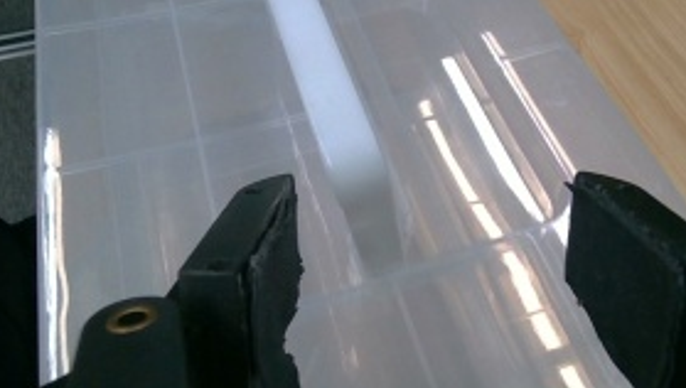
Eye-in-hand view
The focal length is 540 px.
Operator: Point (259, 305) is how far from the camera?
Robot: Approx. 3.0 inches
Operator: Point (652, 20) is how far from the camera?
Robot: Approx. 17.1 inches
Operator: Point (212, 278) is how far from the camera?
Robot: Approx. 2.8 inches
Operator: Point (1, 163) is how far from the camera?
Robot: Approx. 47.2 inches
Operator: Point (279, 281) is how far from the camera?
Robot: Approx. 3.4 inches
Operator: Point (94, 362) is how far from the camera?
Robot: Approx. 2.4 inches
